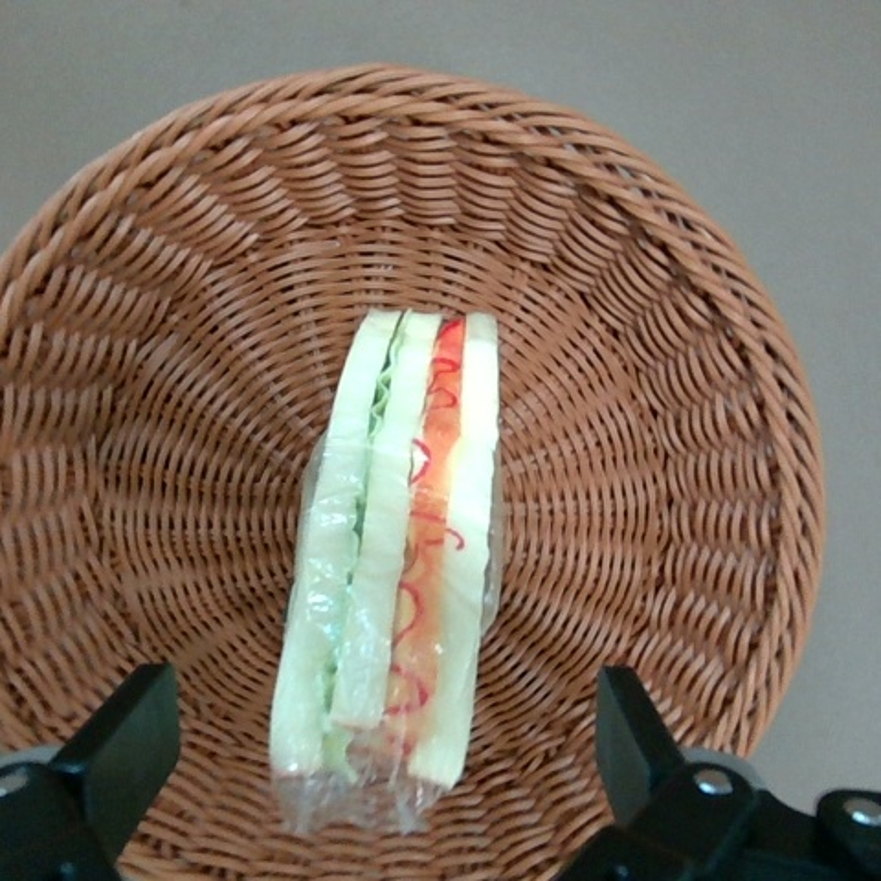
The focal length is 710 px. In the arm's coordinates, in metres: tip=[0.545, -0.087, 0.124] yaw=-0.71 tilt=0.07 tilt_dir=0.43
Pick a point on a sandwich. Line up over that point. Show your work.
Sandwich: at (395, 571)
Going straight down, the gripper lands at: (393, 669)
Gap right in the image ≈ 0.000 m
Gap up in the image ≈ 0.018 m
Image right, in the arm's axes = (cos(yaw), sin(yaw)) = (cos(-0.71), sin(-0.71)) = (0.758, -0.652)
Image up, in the arm's axes = (-sin(yaw), cos(yaw)) = (0.652, 0.758)
Move = gap right × image right + gap up × image up = 0.000 × (0.758, -0.652) + 0.018 × (0.652, 0.758) = (0.012, 0.014) m
Goal = tip + move = (0.545, -0.087) + (0.012, 0.014) = (0.557, -0.073) m
Length of the move = √(0.012² + 0.014²) = 0.018 m
Lined up before moving (within 0.02 m)? 0.018 < 0.02, so yes
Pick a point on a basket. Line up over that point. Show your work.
Basket: at (94, 368)
Going straight down, the gripper lands at: (393, 669)
Gap right in the image ≈ -0.109 m
Gap up in the image ≈ 0.073 m
Image right, in the arm's axes = (cos(yaw), sin(yaw)) = (cos(-0.71), sin(-0.71)) = (0.758, -0.652)
Image up, in the arm's axes = (-sin(yaw), cos(yaw)) = (0.652, 0.758)
Move = gap right × image right + gap up × image up = -0.109 × (0.758, -0.652) + 0.073 × (0.652, 0.758) = (-0.035, 0.126) m
Goal = tip + move = (0.545, -0.087) + (-0.035, 0.126) = (0.510, 0.039) m
Length of the move = √((-0.035)² + 0.126²) = 0.131 m
Lined up before moving (within 0.02 m)? 0.131 ≥ 0.02, so no
